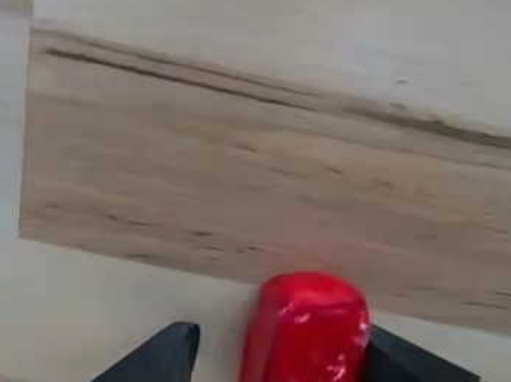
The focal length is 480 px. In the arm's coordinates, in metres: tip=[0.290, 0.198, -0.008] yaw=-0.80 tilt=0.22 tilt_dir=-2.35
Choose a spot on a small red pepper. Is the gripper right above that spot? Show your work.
Small red pepper: pixel (302, 360)
Spot straight below the gripper: (279, 342)
Offset right in the picture ≈ 0.003 m
Offset up in the picture ≈ 0.007 m, ignoring height (the point only appears below the landing spot because of the viewpoint)
Picture right, in the arm's axes = (cos(yaw), sin(yaw)) = (cos(-0.80), sin(-0.80)) = (0.697, -0.717)
Picture up, in the arm's axes = (-sin(yaw), cos(yaw)) = (0.717, 0.697)
Move = offset right × picture right + offset up × picture up = 0.003 × (0.697, -0.717) + 0.007 × (0.717, 0.697) = (0.007, 0.003) m
Target = tip + move = (0.290, 0.198) + (0.007, 0.003) = (0.297, 0.201) m
Length of the move = √(0.007² + 0.003²) = 0.008 m
Lined up (within 0.02 m)? 0.008 < 0.02, so yes
